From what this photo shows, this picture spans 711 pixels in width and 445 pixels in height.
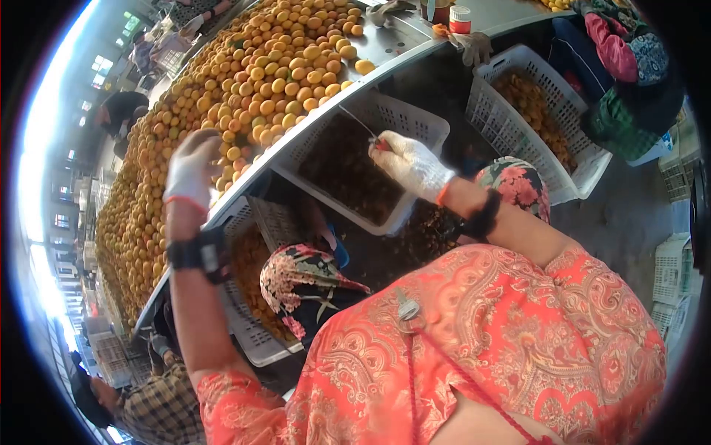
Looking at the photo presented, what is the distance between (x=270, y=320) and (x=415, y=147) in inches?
31.53

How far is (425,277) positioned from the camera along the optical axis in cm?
25.4

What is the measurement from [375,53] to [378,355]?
64.4 centimetres

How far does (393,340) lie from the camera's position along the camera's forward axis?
0.20m

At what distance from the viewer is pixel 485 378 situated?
126mm

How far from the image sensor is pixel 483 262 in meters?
0.22

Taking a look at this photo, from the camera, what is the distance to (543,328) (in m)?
0.13

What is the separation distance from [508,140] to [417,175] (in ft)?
2.05

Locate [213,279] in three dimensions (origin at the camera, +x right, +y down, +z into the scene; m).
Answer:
(-0.178, 0.072, 0.221)

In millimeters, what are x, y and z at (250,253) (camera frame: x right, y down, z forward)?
(-463, 142, 849)

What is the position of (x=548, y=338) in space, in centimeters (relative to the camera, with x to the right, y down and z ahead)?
(14.6, 9.4, 11.4)

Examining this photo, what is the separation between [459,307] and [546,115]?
903 millimetres

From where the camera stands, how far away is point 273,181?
100.8 cm

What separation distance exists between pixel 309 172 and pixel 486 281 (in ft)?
2.70

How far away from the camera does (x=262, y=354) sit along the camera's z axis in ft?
2.18

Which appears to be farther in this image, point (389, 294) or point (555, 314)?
point (389, 294)

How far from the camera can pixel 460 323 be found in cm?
17.8

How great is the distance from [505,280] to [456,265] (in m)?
0.06

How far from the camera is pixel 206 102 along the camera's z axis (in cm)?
52.7
